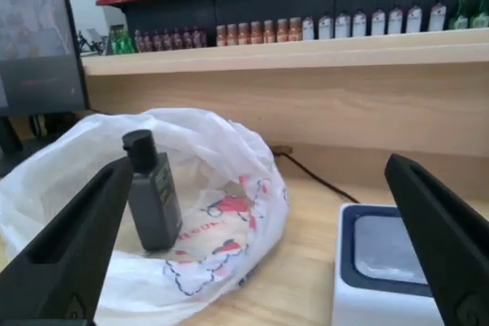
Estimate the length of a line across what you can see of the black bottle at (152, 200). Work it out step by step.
Real span ≈ 14.1 cm
Edge pixels: (137, 131), (164, 250)
Apparent span = √((164 - 137)² + (250 - 131)²) = 122 px
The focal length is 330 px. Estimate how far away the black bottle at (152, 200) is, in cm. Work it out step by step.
Depth = focal length × real span / apparent span = 330 × 14.1 / 122 = 38.1 cm
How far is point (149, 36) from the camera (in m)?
2.135
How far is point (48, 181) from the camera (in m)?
0.370
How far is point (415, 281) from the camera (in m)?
0.231
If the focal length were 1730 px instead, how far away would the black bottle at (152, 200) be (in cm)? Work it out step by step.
Depth = focal length × real span / apparent span = 1730 × 14.1 / 122 = 199.9 cm
